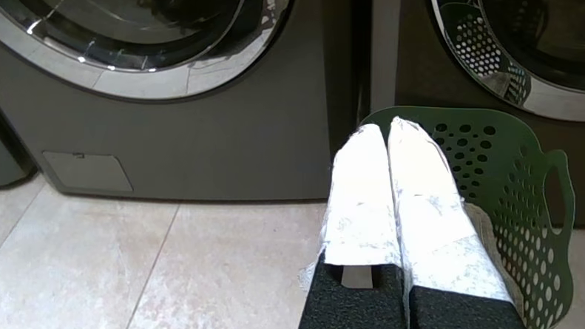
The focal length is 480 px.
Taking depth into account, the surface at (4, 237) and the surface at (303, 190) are 25.4 inches apart.
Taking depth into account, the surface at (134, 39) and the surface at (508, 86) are 23.7 inches apart.
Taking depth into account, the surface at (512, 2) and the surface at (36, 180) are 43.0 inches apart.
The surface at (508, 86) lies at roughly 28.2 inches from the camera.
